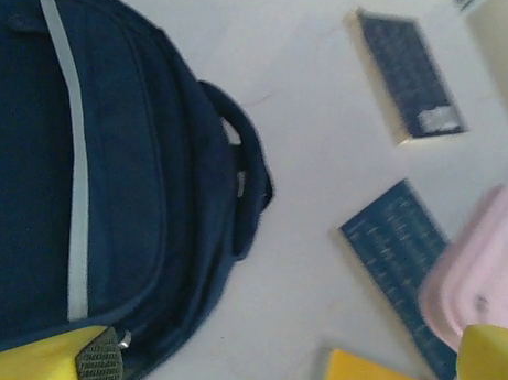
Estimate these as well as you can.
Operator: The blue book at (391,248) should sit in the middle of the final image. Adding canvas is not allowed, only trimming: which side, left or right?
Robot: Left.
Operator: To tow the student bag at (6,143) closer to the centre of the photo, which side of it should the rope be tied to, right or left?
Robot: Right.
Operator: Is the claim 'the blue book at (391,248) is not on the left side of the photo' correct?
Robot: Yes.
